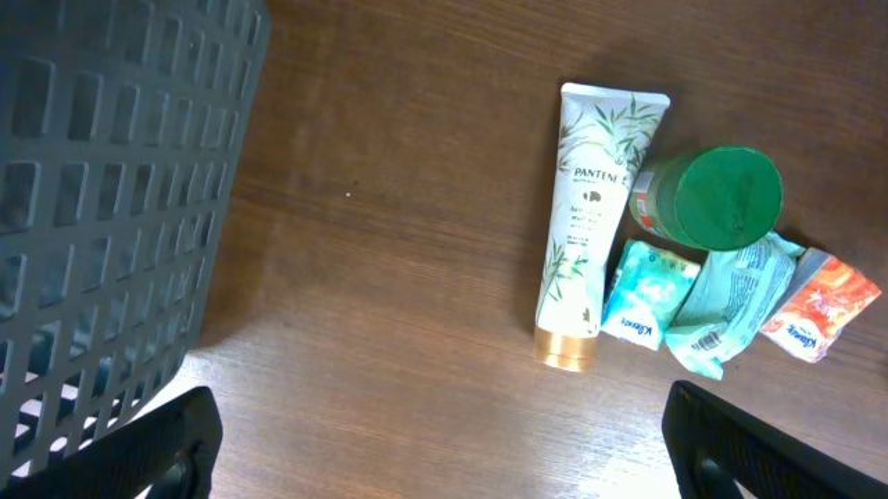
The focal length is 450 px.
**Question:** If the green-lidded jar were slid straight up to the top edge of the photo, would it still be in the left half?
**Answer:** no

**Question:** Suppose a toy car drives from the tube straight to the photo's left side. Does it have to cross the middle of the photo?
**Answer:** yes

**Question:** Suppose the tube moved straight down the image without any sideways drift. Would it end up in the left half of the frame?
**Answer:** no

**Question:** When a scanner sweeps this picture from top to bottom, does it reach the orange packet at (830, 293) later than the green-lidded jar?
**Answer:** yes

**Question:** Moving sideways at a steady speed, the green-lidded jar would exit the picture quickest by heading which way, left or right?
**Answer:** right

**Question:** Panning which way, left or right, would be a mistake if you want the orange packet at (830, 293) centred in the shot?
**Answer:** left

